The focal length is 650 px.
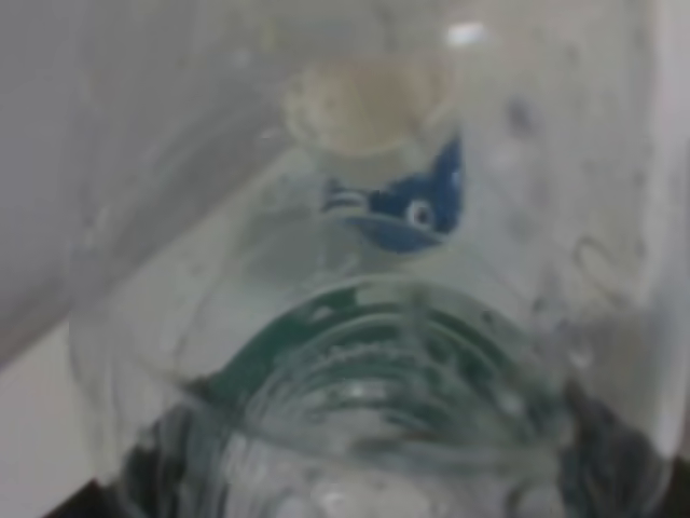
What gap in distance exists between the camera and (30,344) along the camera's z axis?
33.5 centimetres

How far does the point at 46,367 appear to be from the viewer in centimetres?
32.1
